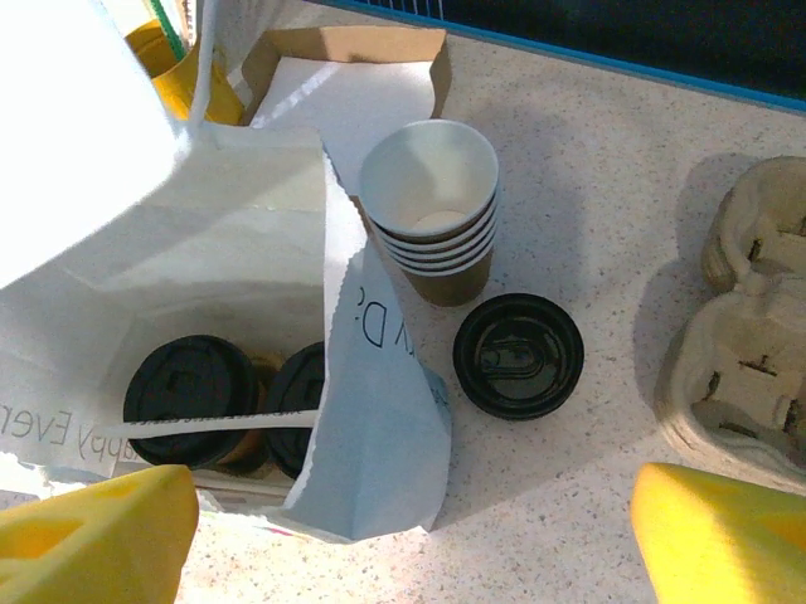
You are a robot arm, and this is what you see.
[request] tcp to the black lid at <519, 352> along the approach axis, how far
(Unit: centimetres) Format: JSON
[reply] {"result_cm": 24.2}
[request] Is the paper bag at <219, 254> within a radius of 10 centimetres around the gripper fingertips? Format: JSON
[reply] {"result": false}
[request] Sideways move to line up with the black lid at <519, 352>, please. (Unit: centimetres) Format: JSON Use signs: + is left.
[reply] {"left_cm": -8.1}
